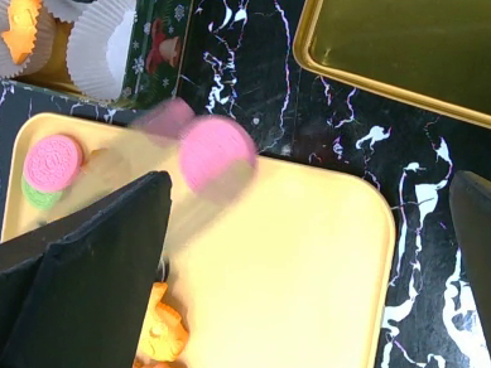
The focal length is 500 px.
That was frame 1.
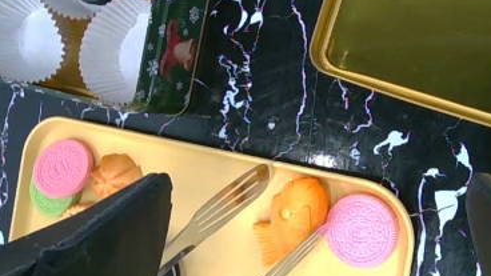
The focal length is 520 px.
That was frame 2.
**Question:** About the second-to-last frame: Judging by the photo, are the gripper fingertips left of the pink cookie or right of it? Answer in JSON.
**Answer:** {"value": "right"}

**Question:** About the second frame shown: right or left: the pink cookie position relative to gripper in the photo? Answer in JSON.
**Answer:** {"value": "right"}

